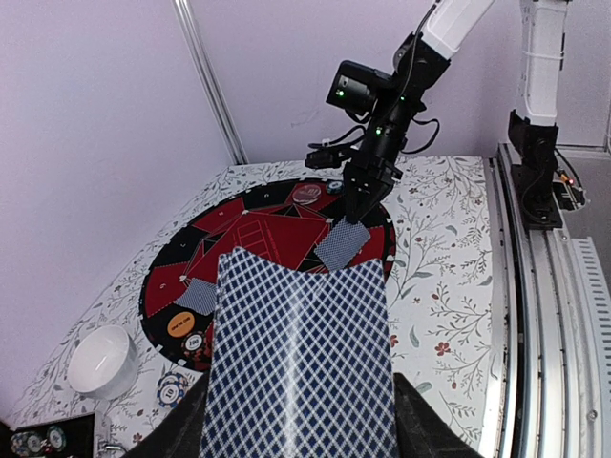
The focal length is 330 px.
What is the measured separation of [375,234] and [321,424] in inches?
18.29

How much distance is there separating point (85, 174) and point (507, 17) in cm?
92.4

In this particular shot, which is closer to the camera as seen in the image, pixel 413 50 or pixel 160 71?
pixel 413 50

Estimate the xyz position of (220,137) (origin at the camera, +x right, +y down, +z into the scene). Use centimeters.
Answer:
(-24.6, -25.8, 92.4)

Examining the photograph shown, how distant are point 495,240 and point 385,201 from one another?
217 millimetres

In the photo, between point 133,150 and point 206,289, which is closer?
point 206,289

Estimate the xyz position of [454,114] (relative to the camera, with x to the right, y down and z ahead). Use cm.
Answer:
(34.9, -25.4, 66.4)

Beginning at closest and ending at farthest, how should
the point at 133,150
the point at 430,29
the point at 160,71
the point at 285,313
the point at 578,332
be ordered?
the point at 285,313 → the point at 578,332 → the point at 430,29 → the point at 133,150 → the point at 160,71

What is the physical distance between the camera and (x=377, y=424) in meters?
0.072

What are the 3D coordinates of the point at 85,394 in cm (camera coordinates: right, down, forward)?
(-28.7, 22.5, 32.3)

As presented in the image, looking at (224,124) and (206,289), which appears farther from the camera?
(224,124)

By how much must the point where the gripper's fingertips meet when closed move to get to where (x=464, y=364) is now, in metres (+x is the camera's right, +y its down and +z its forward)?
(0.178, 0.104, 0.214)

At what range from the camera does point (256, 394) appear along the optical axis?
8.0 centimetres

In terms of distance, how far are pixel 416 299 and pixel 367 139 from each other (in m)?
0.224

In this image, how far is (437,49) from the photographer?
0.348m

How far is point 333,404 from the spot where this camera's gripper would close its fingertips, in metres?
0.018

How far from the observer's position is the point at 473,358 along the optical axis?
1.016ft

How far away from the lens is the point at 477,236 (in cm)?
45.5

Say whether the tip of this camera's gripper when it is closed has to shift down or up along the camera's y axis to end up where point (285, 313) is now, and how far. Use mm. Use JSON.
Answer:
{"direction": "up", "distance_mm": 23}

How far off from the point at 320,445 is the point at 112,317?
0.594m

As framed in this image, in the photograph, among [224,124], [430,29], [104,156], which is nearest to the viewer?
[430,29]

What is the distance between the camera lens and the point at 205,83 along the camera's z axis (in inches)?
32.99

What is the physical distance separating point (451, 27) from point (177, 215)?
0.714 metres

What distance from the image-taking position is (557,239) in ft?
1.276

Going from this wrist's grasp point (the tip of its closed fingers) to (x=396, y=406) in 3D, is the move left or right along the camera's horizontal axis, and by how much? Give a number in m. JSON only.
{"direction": "right", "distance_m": 0.025}

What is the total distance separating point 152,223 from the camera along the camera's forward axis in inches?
28.63

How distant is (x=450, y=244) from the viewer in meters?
0.459
